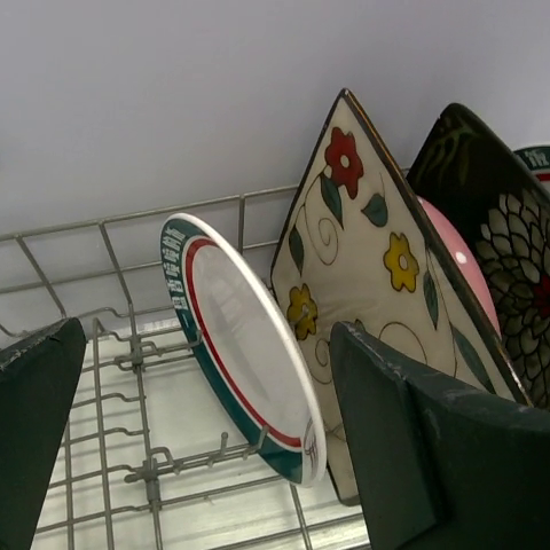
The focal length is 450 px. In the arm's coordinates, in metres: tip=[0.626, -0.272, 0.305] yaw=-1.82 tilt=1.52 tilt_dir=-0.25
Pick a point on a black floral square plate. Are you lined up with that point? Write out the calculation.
Black floral square plate: at (533, 257)
Spot straight below the gripper: (217, 493)
Gap right in the picture ≈ 0.195 m
Gap up in the picture ≈ 0.098 m
Picture right, in the arm's axes = (cos(yaw), sin(yaw)) = (cos(-1.82), sin(-1.82)) = (-0.247, -0.969)
Picture up, in the arm's axes = (-sin(yaw), cos(yaw)) = (0.969, -0.247)
Move = gap right * picture right + gap up * picture up = 0.195 * (-0.247, -0.969) + 0.098 * (0.969, -0.247) = (0.047, -0.213) m
New position = tip + move = (0.626, -0.272) + (0.047, -0.213) = (0.673, -0.485) m
Length of the move = sqrt(0.047^2 + (-0.213)^2) = 0.218 m
Lined up (within 0.02 m)? 0.218 >= 0.02, so no
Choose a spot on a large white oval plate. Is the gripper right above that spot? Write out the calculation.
Large white oval plate: at (248, 354)
Spot straight below the gripper: (217, 493)
Gap right in the picture ≈ 0.023 m
Gap up in the picture ≈ 0.080 m
Picture right, in the arm's axes = (cos(yaw), sin(yaw)) = (cos(-1.82), sin(-1.82)) = (-0.247, -0.969)
Picture up, in the arm's axes = (-sin(yaw), cos(yaw)) = (0.969, -0.247)
Move = gap right * picture right + gap up * picture up = 0.023 * (-0.247, -0.969) + 0.080 * (0.969, -0.247) = (0.072, -0.042) m
New position = tip + move = (0.626, -0.272) + (0.072, -0.042) = (0.698, -0.314) m
Length of the move = sqrt(0.072^2 + (-0.042)^2) = 0.083 m
Lined up (within 0.02 m)? 0.083 >= 0.02, so no
